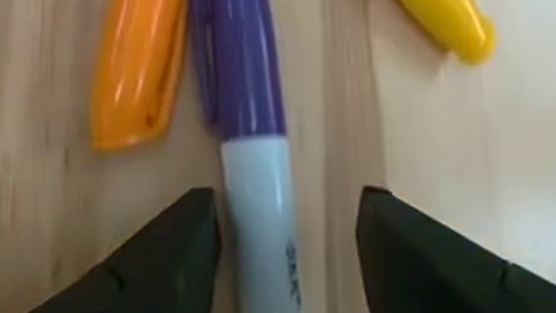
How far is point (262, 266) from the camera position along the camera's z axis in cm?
9.8

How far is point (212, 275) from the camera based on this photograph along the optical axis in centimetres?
10.0

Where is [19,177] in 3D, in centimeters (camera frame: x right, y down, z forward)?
(-4.1, 0.3, 9.1)

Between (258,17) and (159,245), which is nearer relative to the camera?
(159,245)

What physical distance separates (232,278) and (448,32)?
0.06 meters

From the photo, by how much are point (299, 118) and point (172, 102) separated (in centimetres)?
2.4

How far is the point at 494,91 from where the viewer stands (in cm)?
12.8

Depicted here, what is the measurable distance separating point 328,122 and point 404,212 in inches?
0.95

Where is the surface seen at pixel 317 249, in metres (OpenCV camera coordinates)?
(0.007, 0.016, 0.108)

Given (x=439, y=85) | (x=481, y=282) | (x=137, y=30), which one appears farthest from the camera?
(x=439, y=85)

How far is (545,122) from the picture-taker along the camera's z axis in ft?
0.43

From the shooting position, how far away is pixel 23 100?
92 millimetres

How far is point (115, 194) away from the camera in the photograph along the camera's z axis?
0.10m

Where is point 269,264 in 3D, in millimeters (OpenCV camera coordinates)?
(-2, 17, 98)

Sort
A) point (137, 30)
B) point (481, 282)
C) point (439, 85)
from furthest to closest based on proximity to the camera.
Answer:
point (439, 85)
point (137, 30)
point (481, 282)

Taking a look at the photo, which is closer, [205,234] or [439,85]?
[205,234]

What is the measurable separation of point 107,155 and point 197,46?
0.03 metres

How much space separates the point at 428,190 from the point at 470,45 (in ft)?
0.10

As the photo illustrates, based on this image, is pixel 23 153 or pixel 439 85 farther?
pixel 439 85

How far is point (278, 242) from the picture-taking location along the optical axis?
9.9cm

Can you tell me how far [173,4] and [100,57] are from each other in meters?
0.01

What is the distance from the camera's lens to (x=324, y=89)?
11.2cm

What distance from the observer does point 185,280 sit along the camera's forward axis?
0.248 feet
